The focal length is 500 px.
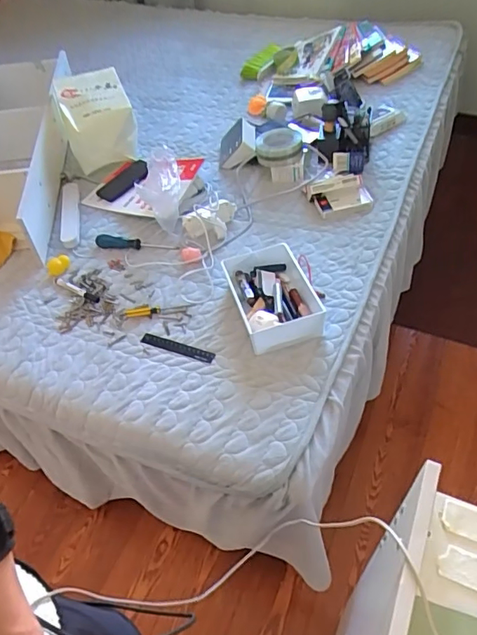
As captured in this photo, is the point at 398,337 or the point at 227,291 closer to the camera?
the point at 227,291

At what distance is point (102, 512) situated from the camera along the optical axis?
1194mm

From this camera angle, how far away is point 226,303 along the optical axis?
1031 millimetres

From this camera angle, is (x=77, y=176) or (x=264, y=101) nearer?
(x=77, y=176)

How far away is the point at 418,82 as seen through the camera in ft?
5.074

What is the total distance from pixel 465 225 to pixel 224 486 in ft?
3.908

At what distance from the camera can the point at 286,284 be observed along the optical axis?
3.389 feet

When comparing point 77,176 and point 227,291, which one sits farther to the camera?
point 77,176

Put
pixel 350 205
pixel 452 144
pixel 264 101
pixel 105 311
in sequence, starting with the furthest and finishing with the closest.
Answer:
1. pixel 452 144
2. pixel 264 101
3. pixel 350 205
4. pixel 105 311

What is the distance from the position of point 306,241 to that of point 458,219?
2.323 ft

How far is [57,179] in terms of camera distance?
137.4 centimetres

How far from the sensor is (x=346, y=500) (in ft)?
3.929

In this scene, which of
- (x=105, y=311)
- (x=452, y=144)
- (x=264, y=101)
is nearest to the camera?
(x=105, y=311)

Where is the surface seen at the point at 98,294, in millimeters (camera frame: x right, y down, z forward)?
(-305, -50, 1080)

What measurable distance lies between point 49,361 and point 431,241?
1191 mm

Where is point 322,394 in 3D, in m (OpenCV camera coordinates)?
(0.143, 0.131, 0.847)

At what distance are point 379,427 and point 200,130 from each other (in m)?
1.014

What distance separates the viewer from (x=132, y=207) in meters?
1.245

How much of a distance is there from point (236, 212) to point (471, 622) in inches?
38.56

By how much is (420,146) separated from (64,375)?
106.6 cm

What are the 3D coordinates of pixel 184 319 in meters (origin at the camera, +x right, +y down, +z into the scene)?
(-0.108, 0.005, 1.001)

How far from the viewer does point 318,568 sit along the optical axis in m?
0.900

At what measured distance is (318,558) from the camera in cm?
88.4
